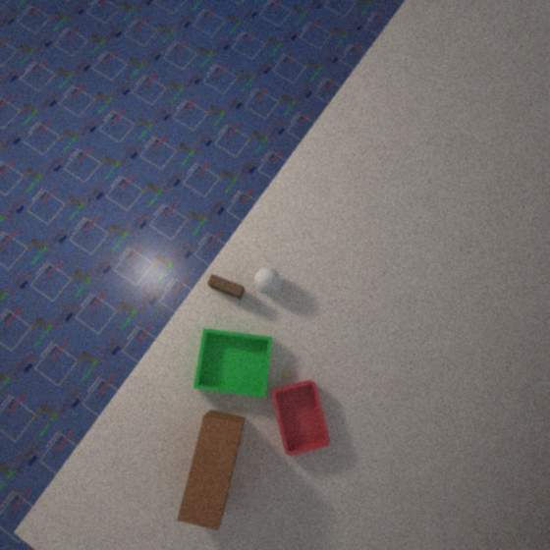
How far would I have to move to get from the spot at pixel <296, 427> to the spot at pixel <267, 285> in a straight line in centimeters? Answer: 29.0 centimeters
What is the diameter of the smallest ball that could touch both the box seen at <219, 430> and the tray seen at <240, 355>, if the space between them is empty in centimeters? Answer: 3.8 centimeters
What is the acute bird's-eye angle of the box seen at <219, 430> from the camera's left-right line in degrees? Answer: 77 deg
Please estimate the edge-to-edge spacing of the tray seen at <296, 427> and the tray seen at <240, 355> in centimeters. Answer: 1.3 centimeters
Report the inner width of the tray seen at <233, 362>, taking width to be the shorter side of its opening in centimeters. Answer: 10.3 centimeters
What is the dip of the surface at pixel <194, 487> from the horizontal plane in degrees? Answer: 0 deg
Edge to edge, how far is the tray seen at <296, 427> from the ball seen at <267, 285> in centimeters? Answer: 18.8 centimeters
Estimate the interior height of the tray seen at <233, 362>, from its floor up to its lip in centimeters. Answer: 2.6 centimeters
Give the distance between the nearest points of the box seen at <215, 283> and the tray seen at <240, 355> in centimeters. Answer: 7.2 centimeters
